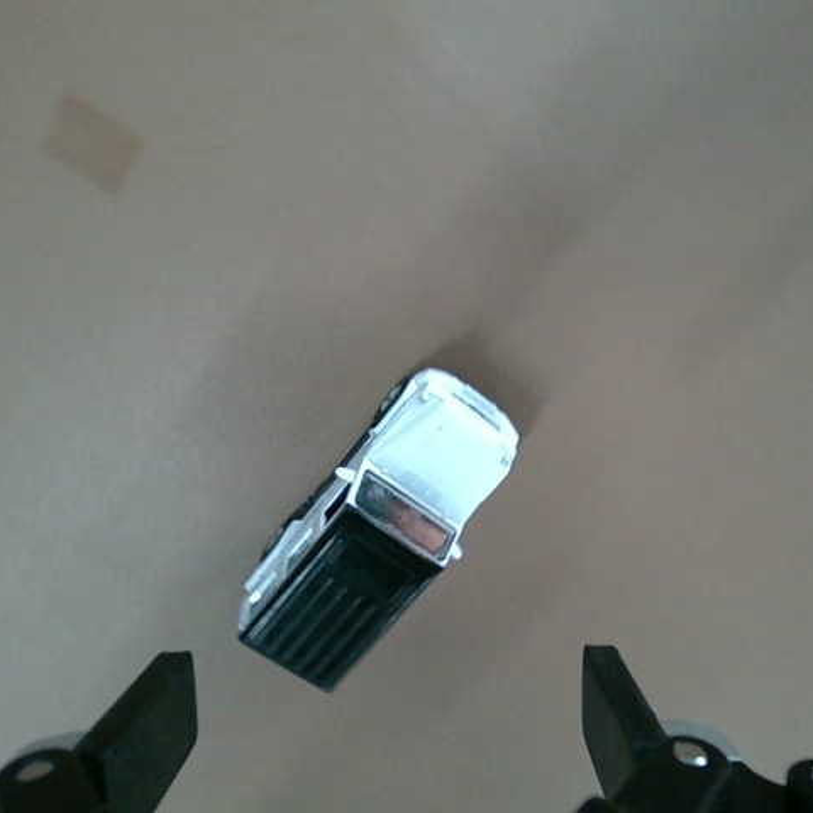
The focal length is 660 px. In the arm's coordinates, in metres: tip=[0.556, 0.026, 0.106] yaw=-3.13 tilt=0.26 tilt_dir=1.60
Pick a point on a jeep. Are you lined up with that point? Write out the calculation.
Jeep: at (392, 522)
Going straight down, the gripper lands at: (403, 512)
Gap right in the picture ≈ -0.004 m
Gap up in the picture ≈ -0.002 m
Picture right, in the arm's axes = (cos(yaw), sin(yaw)) = (cos(-3.13), sin(-3.13)) = (-1.000, -0.012)
Picture up, in the arm's axes = (-sin(yaw), cos(yaw)) = (0.012, -1.000)
Move = gap right × picture right + gap up × picture up = -0.004 × (-1.000, -0.012) + (-0.002) × (0.012, -1.000) = (0.004, 0.002) m
Goal = tip + move = (0.556, 0.026) + (0.004, 0.002) = (0.560, 0.028) m
Distance to move = √(0.004² + 0.002²) = 0.004 m
Lined up (within 0.02 m)? 0.004 < 0.02, so yes
